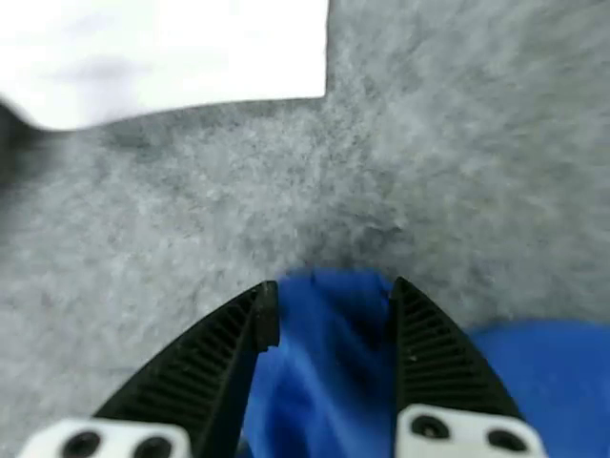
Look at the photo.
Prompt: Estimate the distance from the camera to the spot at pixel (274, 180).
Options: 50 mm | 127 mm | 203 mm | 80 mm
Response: 127 mm

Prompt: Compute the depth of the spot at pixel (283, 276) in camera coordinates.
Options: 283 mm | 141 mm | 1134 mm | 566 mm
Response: 141 mm

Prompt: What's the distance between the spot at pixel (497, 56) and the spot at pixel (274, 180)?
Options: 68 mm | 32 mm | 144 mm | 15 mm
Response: 68 mm

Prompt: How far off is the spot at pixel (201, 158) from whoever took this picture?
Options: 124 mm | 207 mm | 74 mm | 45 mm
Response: 124 mm

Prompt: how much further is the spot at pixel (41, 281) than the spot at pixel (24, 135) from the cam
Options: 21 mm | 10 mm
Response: 21 mm

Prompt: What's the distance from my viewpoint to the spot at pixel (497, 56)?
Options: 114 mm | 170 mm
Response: 114 mm

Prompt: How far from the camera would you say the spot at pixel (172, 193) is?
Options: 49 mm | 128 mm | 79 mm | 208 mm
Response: 128 mm

